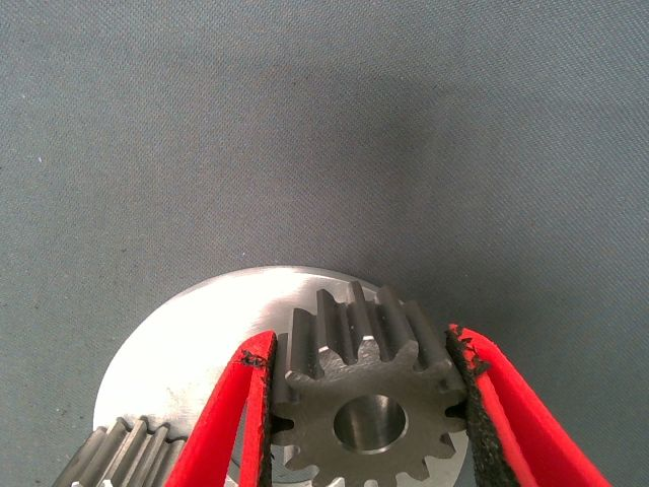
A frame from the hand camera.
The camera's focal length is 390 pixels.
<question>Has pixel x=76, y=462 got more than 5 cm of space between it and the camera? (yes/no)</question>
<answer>yes</answer>
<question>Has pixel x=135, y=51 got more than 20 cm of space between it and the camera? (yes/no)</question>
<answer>no</answer>
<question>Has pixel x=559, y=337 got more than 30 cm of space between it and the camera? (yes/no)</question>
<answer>no</answer>
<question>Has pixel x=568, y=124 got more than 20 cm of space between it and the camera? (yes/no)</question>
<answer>no</answer>
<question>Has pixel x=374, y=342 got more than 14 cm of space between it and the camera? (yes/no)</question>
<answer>no</answer>
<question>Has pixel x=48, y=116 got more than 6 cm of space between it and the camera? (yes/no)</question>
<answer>yes</answer>
